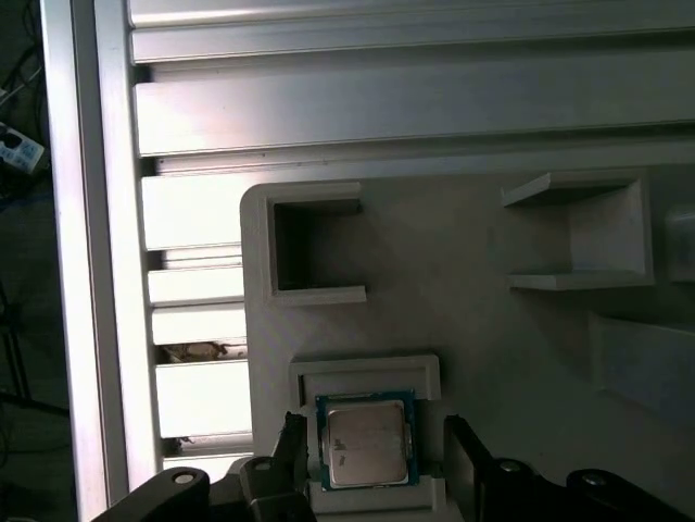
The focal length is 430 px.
Prompt: What's the distance from my viewpoint to the cpu at (366, 440)?
Response: Around 162 mm.

Prompt: What's the distance from my viewpoint to the surface at (438, 318)?
Response: Around 175 mm.

Prompt: What's the distance from my viewpoint to the holder block at (467, 250)?
Response: Around 175 mm.

Prompt: What's the distance from my viewpoint to the surface at (431, 20)?
Response: Around 183 mm.

Prompt: What's the distance from my viewpoint to the surface at (383, 489)?
Response: Around 167 mm.

Prompt: What's the distance from my viewpoint to the surface at (80, 85)?
Response: Around 180 mm.

Prompt: Could you estimate how far the surface at (115, 430) is from the camera?
Response: Around 181 mm.

Prompt: What's the depth to the surface at (494, 145)?
Response: Around 184 mm.

